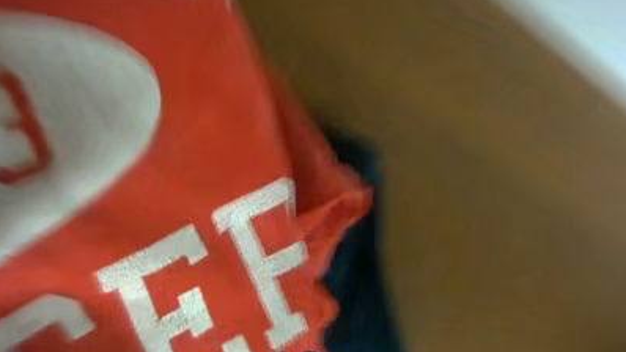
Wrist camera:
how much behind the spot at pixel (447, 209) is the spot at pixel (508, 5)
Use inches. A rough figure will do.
3 inches
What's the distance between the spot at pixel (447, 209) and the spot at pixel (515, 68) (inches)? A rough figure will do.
6 inches
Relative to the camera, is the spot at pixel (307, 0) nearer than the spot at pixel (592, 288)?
Yes
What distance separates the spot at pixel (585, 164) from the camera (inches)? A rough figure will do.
18 inches
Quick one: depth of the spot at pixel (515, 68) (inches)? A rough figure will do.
17 inches
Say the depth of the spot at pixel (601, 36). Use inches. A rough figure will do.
18 inches
